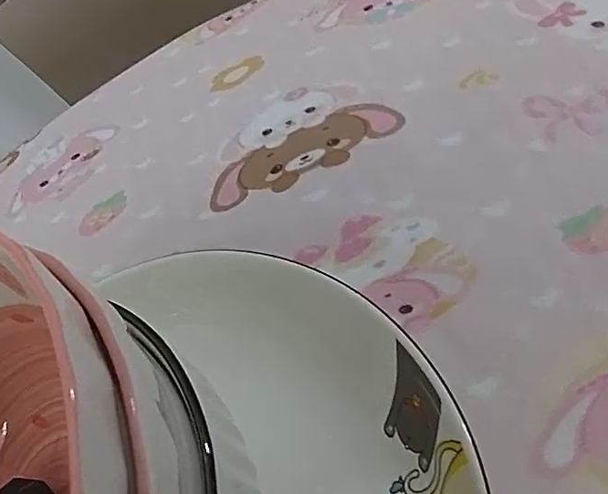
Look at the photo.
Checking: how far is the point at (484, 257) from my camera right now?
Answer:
202 millimetres, roughly.
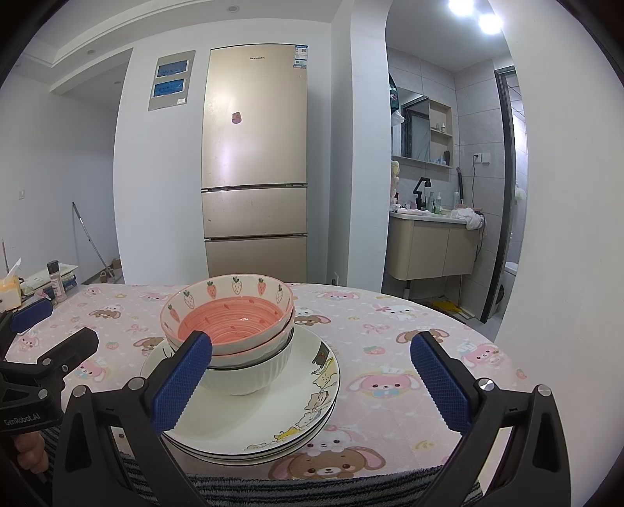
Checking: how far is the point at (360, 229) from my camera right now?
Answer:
1327 millimetres, roughly.
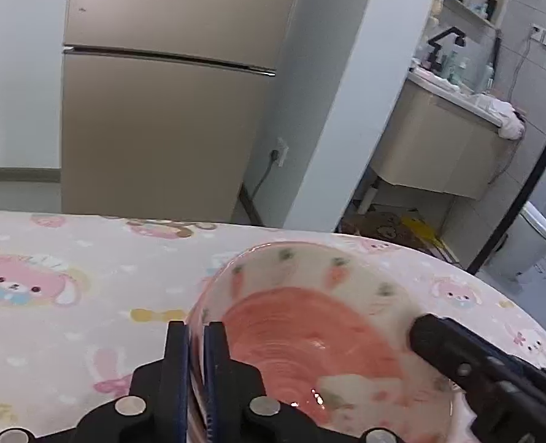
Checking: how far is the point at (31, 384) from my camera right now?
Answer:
159 millimetres, roughly.
